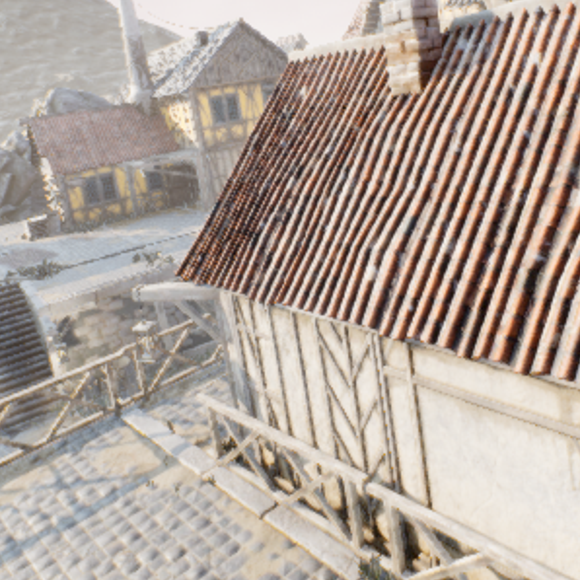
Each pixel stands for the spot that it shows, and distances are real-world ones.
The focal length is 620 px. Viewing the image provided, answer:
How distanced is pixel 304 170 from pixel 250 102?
77.7ft

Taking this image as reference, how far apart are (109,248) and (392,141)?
66.6 ft

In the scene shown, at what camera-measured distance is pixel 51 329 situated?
60.1ft

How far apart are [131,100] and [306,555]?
29.5 meters

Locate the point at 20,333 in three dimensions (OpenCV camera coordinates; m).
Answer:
(-9.21, 1.33, 21.60)

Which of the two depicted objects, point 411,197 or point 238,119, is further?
point 238,119

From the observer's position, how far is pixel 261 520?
8.80 metres

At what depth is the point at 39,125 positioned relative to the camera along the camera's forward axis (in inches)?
1195

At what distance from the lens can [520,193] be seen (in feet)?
19.9

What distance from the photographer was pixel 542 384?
543 centimetres

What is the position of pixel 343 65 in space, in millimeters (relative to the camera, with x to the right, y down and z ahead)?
(825, -3502, 9206)

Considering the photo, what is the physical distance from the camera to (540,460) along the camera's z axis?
18.8 feet

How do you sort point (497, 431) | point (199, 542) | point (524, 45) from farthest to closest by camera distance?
point (199, 542), point (524, 45), point (497, 431)

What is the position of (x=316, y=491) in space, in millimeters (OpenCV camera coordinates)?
(315, 2389, 8138)

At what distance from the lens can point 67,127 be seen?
3083cm

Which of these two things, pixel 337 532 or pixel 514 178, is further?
pixel 337 532

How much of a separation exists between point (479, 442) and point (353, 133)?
4.16 metres

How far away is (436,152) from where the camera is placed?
7005mm

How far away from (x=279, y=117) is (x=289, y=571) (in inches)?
248

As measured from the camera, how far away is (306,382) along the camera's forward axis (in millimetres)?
8074

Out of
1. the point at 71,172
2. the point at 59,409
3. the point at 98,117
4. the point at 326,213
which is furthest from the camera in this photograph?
the point at 98,117

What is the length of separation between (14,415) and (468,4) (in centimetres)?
1868

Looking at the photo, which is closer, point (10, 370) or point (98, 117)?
point (10, 370)
